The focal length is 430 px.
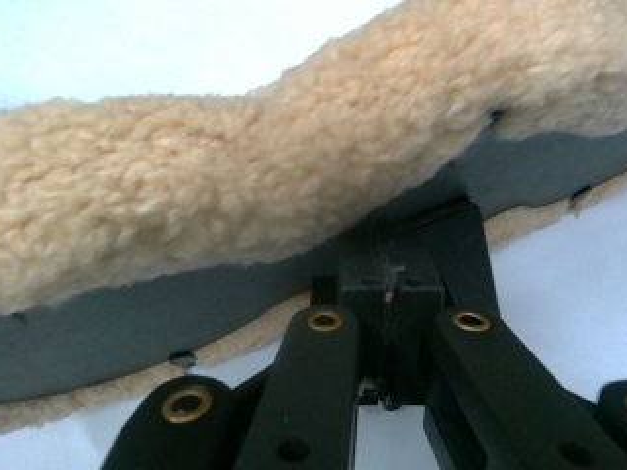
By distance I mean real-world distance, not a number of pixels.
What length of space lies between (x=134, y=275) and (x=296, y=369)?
3.2 cm

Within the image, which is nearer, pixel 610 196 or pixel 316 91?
pixel 316 91

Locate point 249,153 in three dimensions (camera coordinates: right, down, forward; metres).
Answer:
(-0.011, -0.014, 0.072)

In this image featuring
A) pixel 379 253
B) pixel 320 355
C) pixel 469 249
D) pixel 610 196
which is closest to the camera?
pixel 320 355

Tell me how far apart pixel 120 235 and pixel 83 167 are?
0.011m

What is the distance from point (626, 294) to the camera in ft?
0.569

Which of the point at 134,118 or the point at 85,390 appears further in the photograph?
the point at 85,390

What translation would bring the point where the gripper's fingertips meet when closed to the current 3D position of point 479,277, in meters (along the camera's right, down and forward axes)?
(0.032, 0.005, 0.004)

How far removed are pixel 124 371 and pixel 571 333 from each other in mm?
164

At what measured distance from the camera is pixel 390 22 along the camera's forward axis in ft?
0.235

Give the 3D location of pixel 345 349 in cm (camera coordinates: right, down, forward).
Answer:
(0.5, 1.7, 6.3)

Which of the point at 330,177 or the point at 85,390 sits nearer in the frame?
the point at 330,177

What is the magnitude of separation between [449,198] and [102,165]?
0.083 meters

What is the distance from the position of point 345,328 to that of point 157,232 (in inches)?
1.31

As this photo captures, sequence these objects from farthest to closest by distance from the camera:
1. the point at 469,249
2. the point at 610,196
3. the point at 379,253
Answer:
the point at 610,196 → the point at 469,249 → the point at 379,253

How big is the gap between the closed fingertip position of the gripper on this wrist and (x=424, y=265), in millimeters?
32

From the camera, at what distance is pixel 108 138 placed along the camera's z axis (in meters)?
0.066

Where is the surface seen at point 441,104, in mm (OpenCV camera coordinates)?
(21, -22, 70)

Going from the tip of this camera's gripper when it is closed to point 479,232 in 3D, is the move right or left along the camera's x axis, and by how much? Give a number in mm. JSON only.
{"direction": "right", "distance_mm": 33}

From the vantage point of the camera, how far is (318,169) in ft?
0.242

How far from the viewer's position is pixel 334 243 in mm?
96

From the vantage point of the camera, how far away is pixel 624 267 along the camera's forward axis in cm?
18.0

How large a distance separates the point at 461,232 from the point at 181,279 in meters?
0.073

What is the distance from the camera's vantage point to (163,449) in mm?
51

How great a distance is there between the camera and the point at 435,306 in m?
0.075

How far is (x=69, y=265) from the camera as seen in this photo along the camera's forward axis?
6.3 cm

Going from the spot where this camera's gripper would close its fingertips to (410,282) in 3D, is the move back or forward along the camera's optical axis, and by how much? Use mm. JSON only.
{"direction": "back", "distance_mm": 37}
